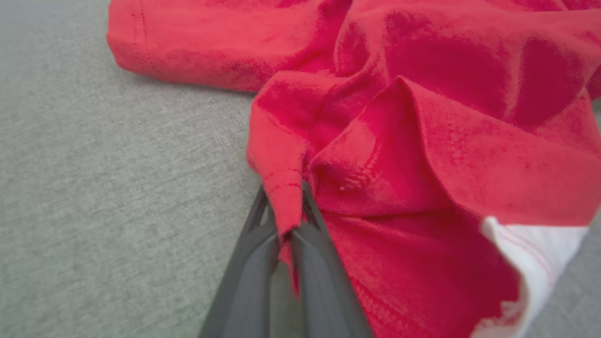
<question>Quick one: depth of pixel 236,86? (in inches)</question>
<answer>5.5 inches</answer>
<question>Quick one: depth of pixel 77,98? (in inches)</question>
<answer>5.5 inches</answer>
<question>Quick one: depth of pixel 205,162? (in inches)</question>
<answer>4.8 inches</answer>
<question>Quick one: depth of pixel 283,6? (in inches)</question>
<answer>6.5 inches</answer>
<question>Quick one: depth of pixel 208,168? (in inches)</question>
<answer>4.8 inches</answer>
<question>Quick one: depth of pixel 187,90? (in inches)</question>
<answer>5.7 inches</answer>
